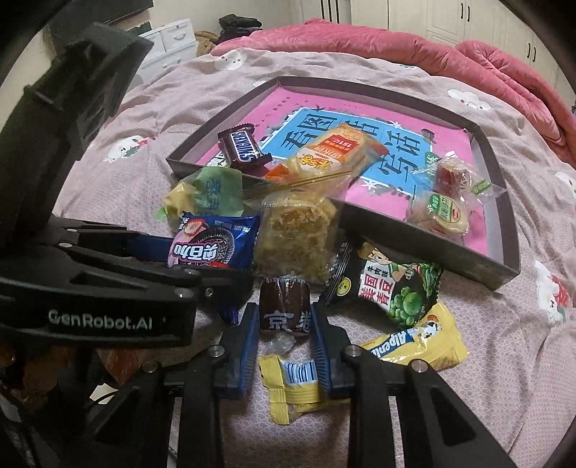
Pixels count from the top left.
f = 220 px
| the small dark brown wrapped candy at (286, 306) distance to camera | 10.9 cm |
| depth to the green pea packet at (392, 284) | 11.0 cm |
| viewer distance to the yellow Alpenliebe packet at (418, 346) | 8.6 cm |
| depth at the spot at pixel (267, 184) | 13.4 cm |
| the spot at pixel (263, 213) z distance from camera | 12.3 cm |
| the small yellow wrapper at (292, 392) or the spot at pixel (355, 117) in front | the small yellow wrapper at (292, 392) |
